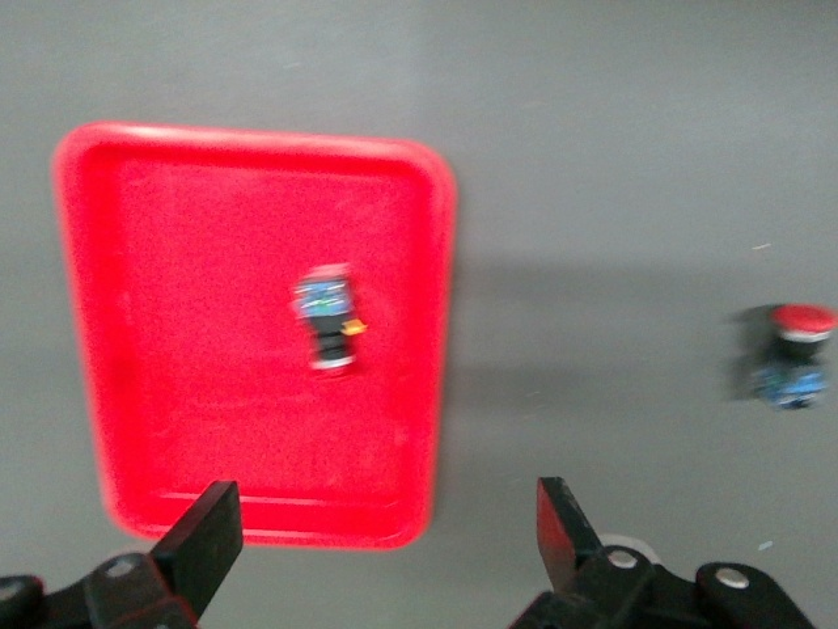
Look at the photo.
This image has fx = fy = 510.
Would pulling the red button at (801,317) to the right bring it closer to the centre of the photo?
Options: yes | no
no
Would shifting the gripper slightly rightward, as seen by the camera, bring it nearer to the red button at (801,317)?
Options: no | yes
yes
